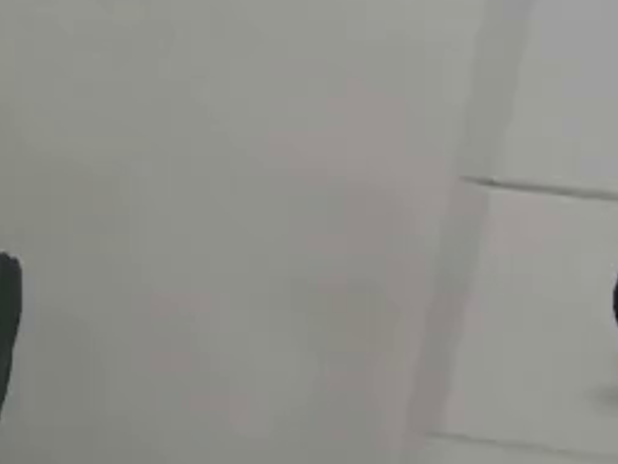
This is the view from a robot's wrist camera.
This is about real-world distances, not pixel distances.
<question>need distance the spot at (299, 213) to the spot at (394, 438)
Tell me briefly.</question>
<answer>About 24.9 cm.</answer>
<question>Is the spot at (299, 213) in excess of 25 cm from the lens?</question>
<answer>yes</answer>
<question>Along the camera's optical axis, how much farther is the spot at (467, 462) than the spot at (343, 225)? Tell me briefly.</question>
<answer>Approximately 13.5 cm.</answer>
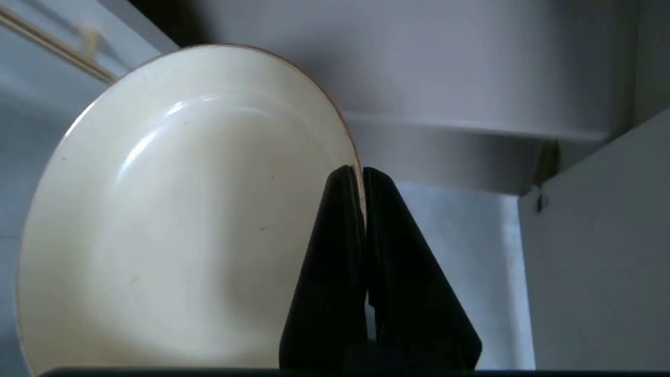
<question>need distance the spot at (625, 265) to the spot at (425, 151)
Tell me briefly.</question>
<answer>About 37.4 cm.</answer>
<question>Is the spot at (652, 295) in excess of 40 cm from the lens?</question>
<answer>no</answer>
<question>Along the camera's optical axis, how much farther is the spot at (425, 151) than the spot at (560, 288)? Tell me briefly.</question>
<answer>Approximately 20.6 cm.</answer>
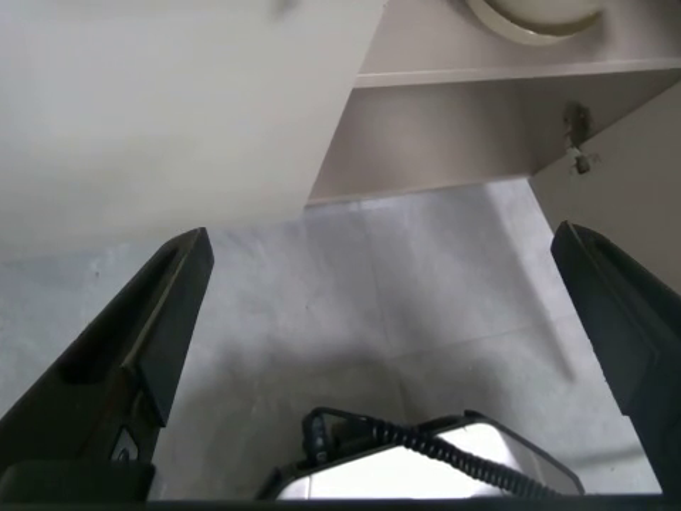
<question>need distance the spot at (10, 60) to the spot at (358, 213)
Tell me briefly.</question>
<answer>About 57.8 cm.</answer>
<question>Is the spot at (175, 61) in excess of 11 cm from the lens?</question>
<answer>yes</answer>
